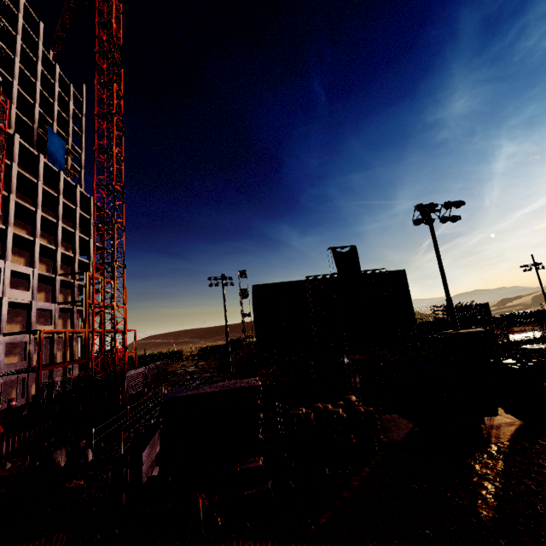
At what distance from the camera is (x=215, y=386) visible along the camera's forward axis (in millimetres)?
12570

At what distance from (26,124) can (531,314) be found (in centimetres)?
9278

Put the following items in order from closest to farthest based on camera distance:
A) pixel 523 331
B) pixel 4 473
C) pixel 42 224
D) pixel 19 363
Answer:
1. pixel 4 473
2. pixel 19 363
3. pixel 42 224
4. pixel 523 331

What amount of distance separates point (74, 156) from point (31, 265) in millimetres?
26695

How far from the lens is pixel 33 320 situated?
32906mm

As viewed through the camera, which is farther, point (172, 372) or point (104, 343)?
point (172, 372)

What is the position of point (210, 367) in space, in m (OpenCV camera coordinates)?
(-10.15, 15.26, 44.19)

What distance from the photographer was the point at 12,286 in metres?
35.3

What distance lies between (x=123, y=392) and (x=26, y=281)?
82.5 feet

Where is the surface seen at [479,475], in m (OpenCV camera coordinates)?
(6.56, 6.45, 8.69)

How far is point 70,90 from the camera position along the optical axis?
52.4 m

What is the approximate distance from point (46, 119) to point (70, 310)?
3266 centimetres

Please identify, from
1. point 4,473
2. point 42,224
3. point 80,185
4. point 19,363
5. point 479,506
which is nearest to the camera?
point 479,506

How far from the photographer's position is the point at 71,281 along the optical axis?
41.2 m

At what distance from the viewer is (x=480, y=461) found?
941 centimetres

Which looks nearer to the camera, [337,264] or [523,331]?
[337,264]

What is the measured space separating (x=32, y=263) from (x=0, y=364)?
40.3ft

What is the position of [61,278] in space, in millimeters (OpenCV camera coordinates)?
(-30261, 795, 39125)

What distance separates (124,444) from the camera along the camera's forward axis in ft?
49.3

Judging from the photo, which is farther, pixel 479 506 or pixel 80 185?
pixel 80 185

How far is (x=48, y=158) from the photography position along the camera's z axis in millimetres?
41656

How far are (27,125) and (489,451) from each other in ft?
205

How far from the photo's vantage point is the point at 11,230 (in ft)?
102
